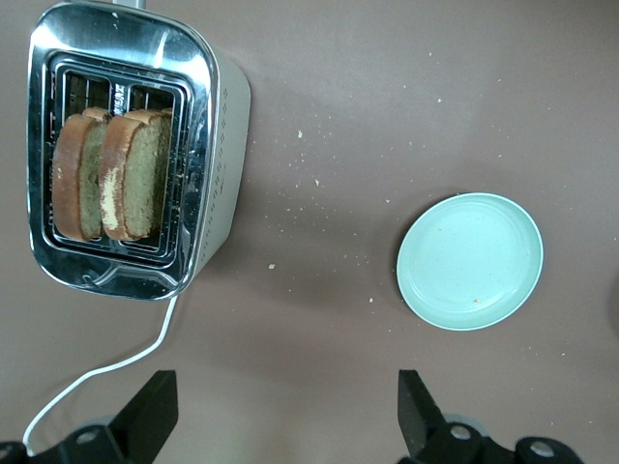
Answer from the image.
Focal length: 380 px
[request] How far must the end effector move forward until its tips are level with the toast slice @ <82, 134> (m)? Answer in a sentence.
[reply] The approach depth from the fingertips to the toast slice @ <82, 134> is about 0.119 m.
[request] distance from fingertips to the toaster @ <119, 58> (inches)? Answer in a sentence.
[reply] The gap from the gripper tips to the toaster @ <119, 58> is around 10.9 in.
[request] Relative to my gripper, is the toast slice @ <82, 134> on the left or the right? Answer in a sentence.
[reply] To center on the toast slice @ <82, 134>, the arm must translate left.
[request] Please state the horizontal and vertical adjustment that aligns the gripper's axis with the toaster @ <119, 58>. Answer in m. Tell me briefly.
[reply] It's 0.141 m to the left and 0.190 m up.
